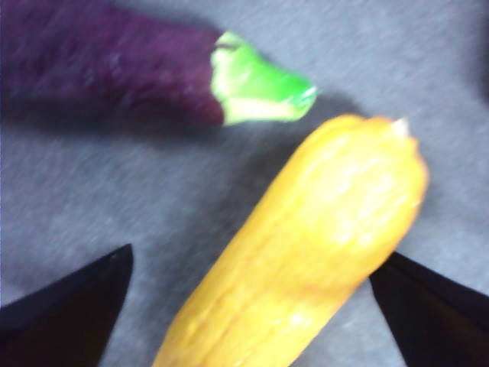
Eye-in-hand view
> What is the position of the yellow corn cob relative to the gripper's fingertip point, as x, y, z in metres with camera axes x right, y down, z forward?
(0.016, -0.005, -0.033)
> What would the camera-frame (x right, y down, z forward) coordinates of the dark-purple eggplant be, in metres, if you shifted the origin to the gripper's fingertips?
(-0.045, -0.062, -0.027)
